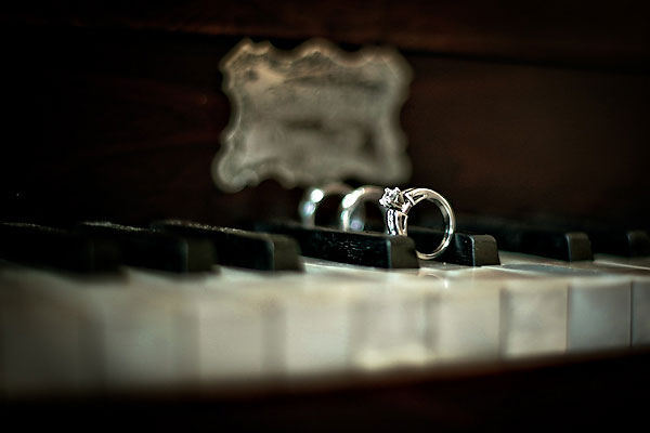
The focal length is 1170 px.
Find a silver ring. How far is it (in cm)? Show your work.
Position in the image: (404, 207)
Endpoints: (384, 195), (453, 235)
Apparent span = √((453 - 384)² + (235 - 195)²) = 80 px
Real span ≈ 2.6 cm
Depth = focal length × real span / apparent span = 1170 × 2.6 / 80 = 38.0 cm
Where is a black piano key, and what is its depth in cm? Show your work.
Position in the image: (348, 246)
Endpoints: (255, 228), (417, 259)
Apparent span = √((417 - 255)² + (259 - 228)²) = 165 px
Real span ≈ 5.2 cm
Depth = focal length × real span / apparent span = 1170 × 5.2 / 165 = 36.9 cm
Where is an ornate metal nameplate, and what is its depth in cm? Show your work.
Position in the image: (312, 115)
Endpoints: (230, 121), (399, 110)
Apparent span = √((399 - 230)² + (121 - 110)²) = 169 px
Real span ≈ 6.7 cm
Depth = focal length × real span / apparent span = 1170 × 6.7 / 169 = 46.4 cm
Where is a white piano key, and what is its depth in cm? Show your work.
Position in the image: (139, 338)
Endpoints: (116, 289), (161, 385)
Apparent span = √((161 - 116)² + (385 - 289)²) = 106 px
Real span ≈ 2.6 cm
Depth = focal length × real span / apparent span = 1170 × 2.6 / 106 = 28.7 cm
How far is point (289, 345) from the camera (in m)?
0.301
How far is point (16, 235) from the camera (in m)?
0.348
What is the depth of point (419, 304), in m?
0.317
